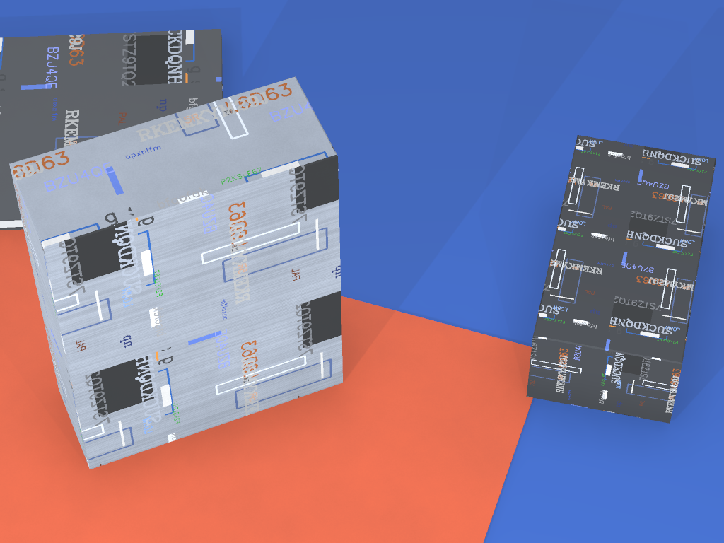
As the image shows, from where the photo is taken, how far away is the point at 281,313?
1199 mm

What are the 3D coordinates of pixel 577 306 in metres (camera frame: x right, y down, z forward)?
(0.131, 0.021, 1.236)

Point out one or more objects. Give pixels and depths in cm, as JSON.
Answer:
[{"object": "box", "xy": [621, 279], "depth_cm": 124.9}]

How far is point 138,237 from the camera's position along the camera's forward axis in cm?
109.4

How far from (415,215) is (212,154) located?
284 millimetres

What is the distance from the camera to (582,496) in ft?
4.045

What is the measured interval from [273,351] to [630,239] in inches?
9.19

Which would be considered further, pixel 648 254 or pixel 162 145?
pixel 648 254

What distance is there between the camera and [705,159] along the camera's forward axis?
1.307 m

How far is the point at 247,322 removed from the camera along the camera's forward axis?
1.192m

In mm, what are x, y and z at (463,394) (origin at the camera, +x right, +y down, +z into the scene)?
(63, 77, 1277)

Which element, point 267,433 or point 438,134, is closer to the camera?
point 267,433

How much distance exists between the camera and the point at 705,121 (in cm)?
141.6

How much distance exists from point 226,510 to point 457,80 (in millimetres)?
381

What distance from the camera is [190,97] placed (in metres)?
1.414

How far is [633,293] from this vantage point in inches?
48.91

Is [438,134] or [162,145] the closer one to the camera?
[162,145]

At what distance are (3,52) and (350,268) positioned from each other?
30.7 centimetres
